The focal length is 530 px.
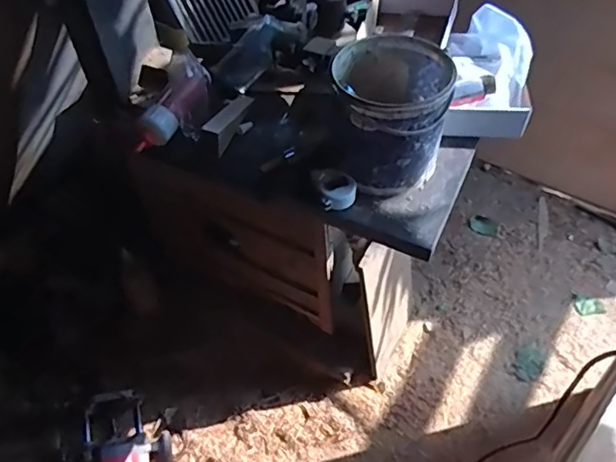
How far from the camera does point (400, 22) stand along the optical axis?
3.616ft

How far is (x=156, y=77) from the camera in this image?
134.1 centimetres

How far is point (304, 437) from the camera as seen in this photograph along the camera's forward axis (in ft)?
4.951

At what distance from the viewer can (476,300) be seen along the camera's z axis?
1800mm

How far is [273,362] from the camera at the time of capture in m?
1.569

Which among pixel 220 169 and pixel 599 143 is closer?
pixel 220 169

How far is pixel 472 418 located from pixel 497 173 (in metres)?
0.981

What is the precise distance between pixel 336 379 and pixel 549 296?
0.760 m

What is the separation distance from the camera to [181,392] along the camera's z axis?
155.5cm

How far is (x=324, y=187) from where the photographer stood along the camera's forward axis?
33.91 inches

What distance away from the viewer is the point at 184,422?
153.7 centimetres

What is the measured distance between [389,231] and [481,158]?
4.871 ft

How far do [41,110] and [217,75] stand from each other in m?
0.768

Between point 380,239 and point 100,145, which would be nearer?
point 380,239

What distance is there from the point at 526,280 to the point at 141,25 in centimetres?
143.4

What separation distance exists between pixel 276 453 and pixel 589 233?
130.8cm

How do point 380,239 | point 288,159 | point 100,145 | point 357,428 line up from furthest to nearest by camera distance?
point 100,145, point 357,428, point 288,159, point 380,239

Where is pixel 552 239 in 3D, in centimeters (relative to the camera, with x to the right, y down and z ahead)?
(83.0, 1.8, 194.5)

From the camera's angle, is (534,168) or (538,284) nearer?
(538,284)

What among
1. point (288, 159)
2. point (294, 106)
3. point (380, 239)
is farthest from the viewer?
point (294, 106)

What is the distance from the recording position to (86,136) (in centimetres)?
170.9

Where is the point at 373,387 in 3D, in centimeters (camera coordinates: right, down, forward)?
(17.8, 44.2, 159.4)

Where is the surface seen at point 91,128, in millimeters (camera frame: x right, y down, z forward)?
(-727, -345, 1684)
